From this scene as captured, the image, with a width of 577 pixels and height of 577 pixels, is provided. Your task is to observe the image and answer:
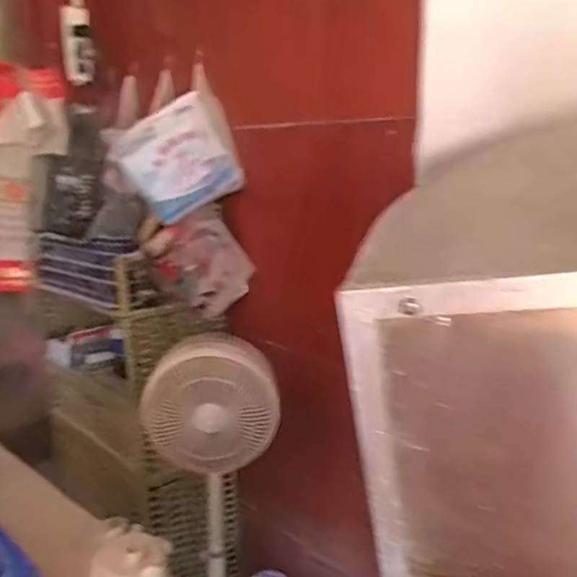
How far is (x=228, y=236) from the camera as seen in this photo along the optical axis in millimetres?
1353

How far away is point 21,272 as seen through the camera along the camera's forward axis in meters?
1.549

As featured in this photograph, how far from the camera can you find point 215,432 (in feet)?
3.522

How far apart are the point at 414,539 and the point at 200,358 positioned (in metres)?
0.591

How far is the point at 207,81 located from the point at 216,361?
640 millimetres

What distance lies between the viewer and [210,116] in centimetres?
130.1

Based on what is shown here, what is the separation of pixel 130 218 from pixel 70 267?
0.918ft

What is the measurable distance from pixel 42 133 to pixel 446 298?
4.529ft

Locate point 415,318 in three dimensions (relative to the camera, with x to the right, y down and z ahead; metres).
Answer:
(0.095, 0.022, 0.430)

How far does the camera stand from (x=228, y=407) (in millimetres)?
1064

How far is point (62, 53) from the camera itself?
1514mm

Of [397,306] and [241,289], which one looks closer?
[397,306]

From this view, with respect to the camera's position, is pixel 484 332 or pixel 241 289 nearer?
pixel 484 332

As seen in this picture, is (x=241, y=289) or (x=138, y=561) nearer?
(x=138, y=561)

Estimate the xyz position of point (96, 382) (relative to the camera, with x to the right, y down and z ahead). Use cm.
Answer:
(-52.4, 25.6, 156.7)

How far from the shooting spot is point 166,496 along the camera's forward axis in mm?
1444

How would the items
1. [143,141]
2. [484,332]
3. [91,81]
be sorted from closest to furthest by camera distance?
[484,332] → [143,141] → [91,81]

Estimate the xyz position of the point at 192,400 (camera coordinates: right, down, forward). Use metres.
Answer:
(-0.175, 0.206, 1.055)

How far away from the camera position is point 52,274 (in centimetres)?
148.2

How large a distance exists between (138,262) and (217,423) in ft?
1.304

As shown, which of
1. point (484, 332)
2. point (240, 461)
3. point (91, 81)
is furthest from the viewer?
point (91, 81)

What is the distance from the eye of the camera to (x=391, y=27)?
1.141 m

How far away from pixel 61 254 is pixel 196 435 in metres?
0.665
